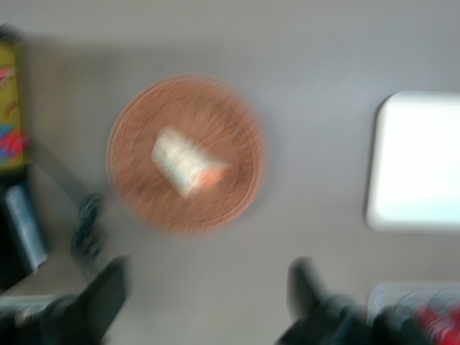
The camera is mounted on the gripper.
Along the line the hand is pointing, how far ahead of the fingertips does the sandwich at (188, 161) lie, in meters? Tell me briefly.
Around 0.313 meters forward.

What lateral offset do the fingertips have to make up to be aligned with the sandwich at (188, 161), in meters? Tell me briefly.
Roughly 0.059 meters left for the sandwich at (188, 161).

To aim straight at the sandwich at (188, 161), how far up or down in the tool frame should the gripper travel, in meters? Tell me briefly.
Should be 0.026 meters up.

